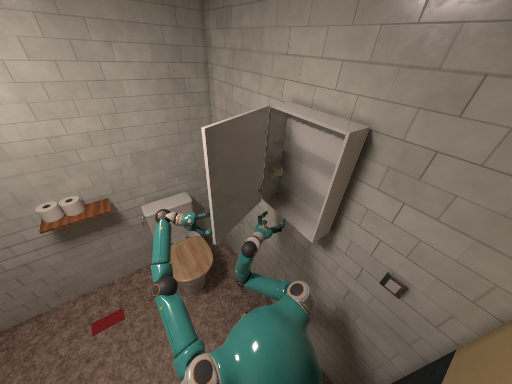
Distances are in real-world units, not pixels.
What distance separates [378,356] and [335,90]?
132.9 cm

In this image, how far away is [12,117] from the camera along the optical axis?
43.47 inches

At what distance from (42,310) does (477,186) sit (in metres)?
2.98

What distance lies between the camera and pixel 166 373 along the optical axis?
1.50 meters

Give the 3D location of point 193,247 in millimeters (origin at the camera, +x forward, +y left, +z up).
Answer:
(1881, 589, -523)

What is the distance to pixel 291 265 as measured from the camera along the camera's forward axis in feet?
4.80

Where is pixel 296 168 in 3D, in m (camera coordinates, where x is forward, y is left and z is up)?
(1.081, -0.219, 0.127)

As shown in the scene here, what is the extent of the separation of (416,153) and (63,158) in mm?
1918

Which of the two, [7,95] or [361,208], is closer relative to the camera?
[361,208]

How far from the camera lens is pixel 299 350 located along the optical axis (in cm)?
68.3

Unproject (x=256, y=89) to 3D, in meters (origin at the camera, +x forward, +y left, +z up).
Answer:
(1.173, -0.003, 0.603)

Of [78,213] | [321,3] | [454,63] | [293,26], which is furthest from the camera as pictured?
[78,213]

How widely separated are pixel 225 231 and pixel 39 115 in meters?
1.29

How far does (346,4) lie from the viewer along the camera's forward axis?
2.196 ft

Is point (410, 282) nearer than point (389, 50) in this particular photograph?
No

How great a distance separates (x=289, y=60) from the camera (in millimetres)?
923

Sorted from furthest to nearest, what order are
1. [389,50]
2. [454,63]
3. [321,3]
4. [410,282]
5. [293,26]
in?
[293,26] > [410,282] > [321,3] > [389,50] > [454,63]

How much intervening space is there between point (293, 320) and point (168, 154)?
1.54 metres

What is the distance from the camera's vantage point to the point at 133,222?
6.074 ft

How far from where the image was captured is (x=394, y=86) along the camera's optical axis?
2.074 feet

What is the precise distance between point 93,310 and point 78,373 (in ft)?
1.52

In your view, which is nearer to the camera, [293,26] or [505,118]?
[505,118]

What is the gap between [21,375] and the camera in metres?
1.45
